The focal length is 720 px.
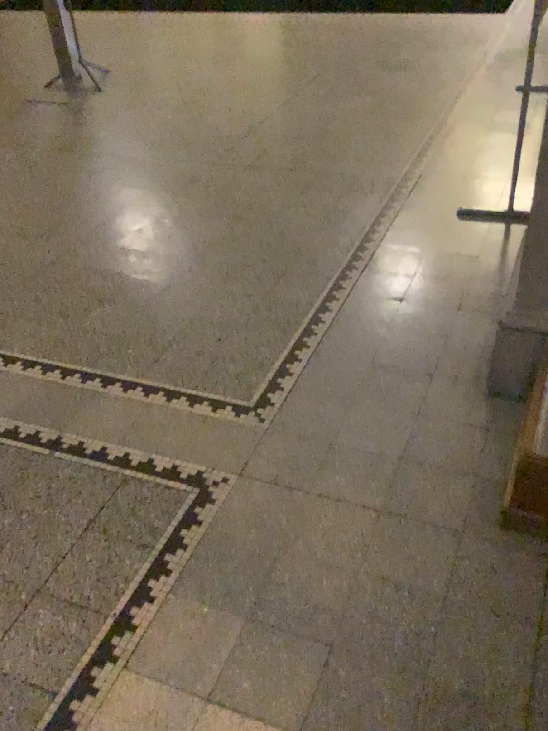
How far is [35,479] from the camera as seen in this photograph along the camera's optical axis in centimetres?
202

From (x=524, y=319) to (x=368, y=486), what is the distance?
2.07 feet

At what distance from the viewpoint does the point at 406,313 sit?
8.43 feet

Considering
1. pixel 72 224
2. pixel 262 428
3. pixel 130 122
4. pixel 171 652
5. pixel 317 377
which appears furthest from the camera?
pixel 130 122

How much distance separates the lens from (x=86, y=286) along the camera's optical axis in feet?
9.47

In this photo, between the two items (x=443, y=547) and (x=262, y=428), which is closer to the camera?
(x=443, y=547)

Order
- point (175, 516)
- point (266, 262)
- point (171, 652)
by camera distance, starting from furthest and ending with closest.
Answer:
1. point (266, 262)
2. point (175, 516)
3. point (171, 652)

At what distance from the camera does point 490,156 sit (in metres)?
3.67

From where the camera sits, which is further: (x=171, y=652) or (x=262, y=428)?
(x=262, y=428)

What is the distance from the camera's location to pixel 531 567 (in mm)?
1672

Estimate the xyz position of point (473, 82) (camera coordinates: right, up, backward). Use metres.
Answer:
(1.30, 1.85, -4.70)

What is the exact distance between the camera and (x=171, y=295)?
2.78 meters

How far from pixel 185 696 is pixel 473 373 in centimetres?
131

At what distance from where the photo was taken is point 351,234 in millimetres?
3101

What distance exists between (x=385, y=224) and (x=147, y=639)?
2.13 metres

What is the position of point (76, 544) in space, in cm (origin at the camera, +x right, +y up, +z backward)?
(-50, -45, -182)

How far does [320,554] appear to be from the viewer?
1.74 m

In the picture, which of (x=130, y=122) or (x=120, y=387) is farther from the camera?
(x=130, y=122)

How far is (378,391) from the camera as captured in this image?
7.31ft

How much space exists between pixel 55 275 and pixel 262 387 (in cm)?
120

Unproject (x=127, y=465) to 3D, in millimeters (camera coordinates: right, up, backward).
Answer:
(-418, -285, -2039)

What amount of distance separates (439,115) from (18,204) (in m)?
2.44

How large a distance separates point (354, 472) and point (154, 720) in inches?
32.0
